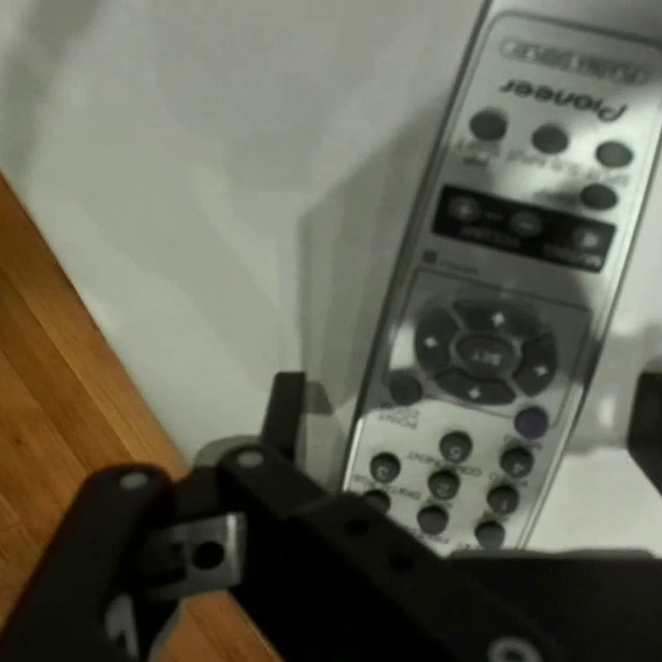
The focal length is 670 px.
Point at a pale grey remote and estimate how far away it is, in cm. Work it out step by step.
Location: (517, 245)
Edges: (408, 228), (617, 291)
Apparent size = √((617 − 408)² + (291 − 228)²) = 218 px
Real size ≈ 4.3 cm
Distance from the camera = focal length × real size ÷ apparent size = 670 × 4.3 ÷ 218 = 13.2 cm
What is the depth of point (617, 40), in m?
0.13
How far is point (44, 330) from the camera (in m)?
0.77
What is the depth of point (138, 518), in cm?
10.1
